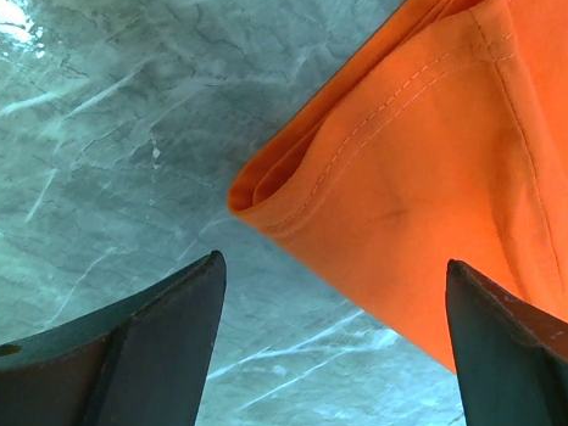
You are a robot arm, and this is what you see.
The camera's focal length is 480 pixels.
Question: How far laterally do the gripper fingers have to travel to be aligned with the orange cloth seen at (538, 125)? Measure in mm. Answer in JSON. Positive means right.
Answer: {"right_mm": 76}

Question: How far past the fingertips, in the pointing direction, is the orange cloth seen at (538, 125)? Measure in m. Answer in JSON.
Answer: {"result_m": 0.061}

